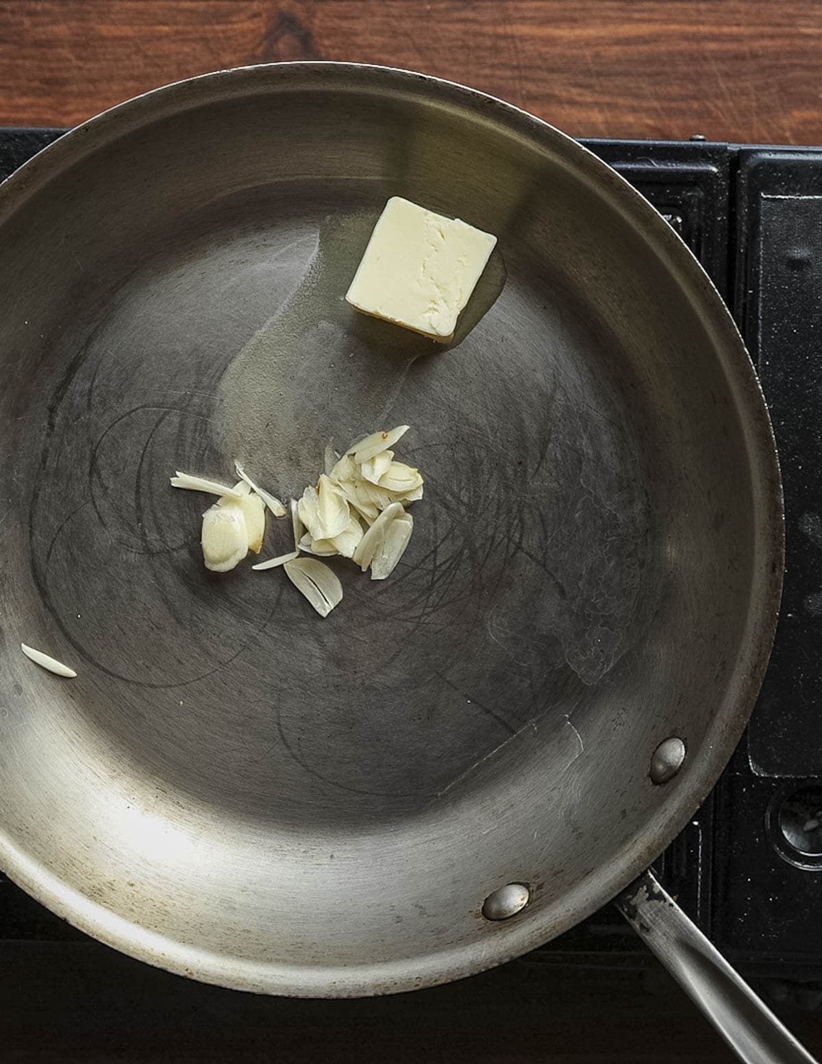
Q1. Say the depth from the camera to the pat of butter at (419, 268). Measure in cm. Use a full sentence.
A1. The pat of butter at (419, 268) has a depth from the camera of 45 cm.

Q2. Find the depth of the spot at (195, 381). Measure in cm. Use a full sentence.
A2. The photo places the spot at (195, 381) at a depth of 46 cm.

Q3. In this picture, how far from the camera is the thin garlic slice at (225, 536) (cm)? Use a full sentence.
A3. In this image, the depth of the thin garlic slice at (225, 536) is roughly 46 cm.

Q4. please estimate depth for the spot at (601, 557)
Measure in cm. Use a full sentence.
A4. The camera is separated from the spot at (601, 557) by 47 cm.

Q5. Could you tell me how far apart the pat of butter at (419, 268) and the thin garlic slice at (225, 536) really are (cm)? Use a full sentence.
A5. The vector from the pat of butter at (419, 268) to the thin garlic slice at (225, 536) has a length of 10 cm.

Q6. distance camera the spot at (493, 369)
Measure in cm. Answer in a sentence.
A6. The distance between the camera and the spot at (493, 369) comes out to 47 cm.

